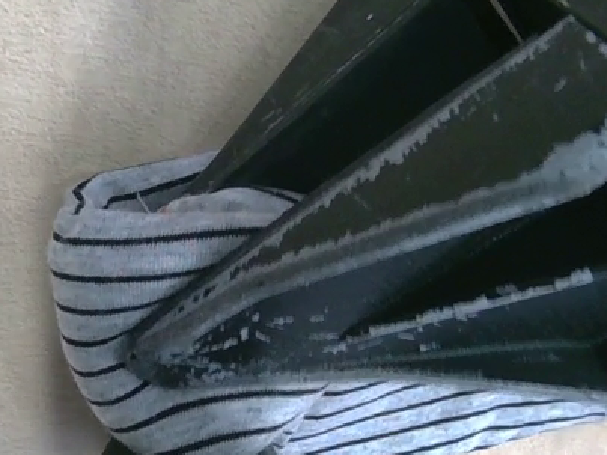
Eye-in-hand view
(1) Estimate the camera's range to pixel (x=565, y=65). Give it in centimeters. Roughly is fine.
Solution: 8 centimeters
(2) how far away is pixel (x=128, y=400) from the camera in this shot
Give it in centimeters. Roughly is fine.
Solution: 10 centimeters
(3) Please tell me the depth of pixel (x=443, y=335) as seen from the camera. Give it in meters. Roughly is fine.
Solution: 0.10 meters
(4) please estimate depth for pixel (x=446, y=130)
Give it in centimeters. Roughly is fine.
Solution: 8 centimeters
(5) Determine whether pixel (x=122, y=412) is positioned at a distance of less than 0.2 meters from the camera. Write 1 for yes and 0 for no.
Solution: 1
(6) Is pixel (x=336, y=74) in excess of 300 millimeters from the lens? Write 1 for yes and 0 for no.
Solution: 0
